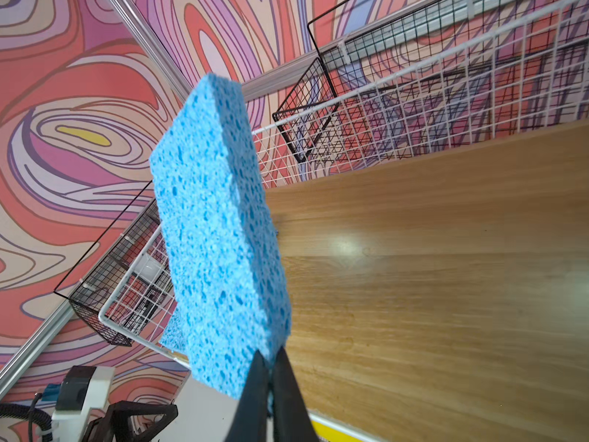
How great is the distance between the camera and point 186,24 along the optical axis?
52.4 cm

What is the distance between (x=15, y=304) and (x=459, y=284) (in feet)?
2.43

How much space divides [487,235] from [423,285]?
0.149 ft

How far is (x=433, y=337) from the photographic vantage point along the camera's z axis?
13.6 cm

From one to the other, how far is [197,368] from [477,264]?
0.514ft

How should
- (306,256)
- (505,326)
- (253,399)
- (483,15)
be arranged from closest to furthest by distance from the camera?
(253,399), (505,326), (306,256), (483,15)

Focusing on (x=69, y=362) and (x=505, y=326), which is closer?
(x=505, y=326)

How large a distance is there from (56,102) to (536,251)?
748 mm

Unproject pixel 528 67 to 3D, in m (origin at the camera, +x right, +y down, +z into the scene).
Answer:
(0.288, -0.178, 0.343)

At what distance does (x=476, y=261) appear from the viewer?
0.15 meters

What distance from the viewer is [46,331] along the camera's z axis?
472 mm

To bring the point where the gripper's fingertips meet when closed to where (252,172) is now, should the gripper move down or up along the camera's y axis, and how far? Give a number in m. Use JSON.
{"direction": "up", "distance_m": 0.068}

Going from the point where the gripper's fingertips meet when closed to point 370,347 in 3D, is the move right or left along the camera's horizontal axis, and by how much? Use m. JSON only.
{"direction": "right", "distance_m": 0.054}

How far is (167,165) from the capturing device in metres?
0.11

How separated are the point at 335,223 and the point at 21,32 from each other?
0.69 meters

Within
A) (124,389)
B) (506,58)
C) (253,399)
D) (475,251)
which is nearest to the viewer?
(253,399)

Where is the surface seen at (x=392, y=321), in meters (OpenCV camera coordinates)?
(0.055, 0.054, 0.149)

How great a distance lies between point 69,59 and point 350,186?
25.82 inches

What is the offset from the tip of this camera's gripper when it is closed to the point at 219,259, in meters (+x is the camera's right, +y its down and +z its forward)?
(-0.018, -0.036, 0.002)

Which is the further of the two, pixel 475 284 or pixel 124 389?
pixel 124 389

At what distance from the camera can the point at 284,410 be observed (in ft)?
0.21

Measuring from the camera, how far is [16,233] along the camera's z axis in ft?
1.44

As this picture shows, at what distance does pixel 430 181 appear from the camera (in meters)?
0.20

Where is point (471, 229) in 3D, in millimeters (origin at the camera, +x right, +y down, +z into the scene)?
(106, 5, 163)

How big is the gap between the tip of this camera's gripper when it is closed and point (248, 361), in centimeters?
0.6

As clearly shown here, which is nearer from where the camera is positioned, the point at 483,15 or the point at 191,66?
the point at 483,15

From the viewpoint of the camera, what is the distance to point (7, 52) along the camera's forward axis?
1.340 ft
